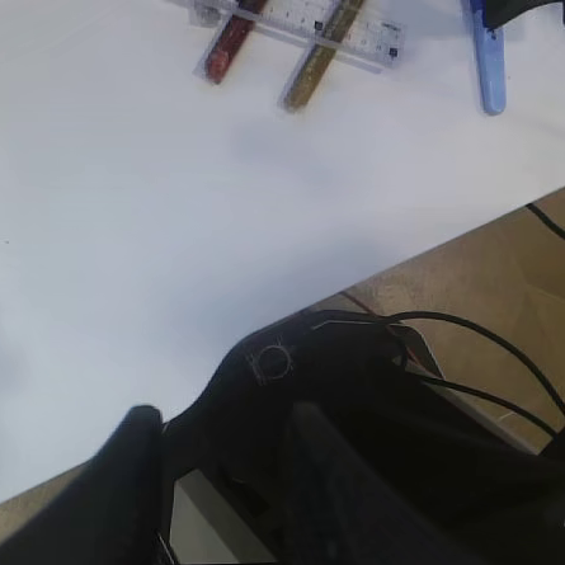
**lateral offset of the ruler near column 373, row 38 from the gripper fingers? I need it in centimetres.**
Just about 9.5 centimetres right.

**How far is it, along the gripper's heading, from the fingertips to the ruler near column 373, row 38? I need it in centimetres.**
Still 31.9 centimetres.

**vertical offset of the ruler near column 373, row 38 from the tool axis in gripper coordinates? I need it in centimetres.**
It's 7.5 centimetres up.

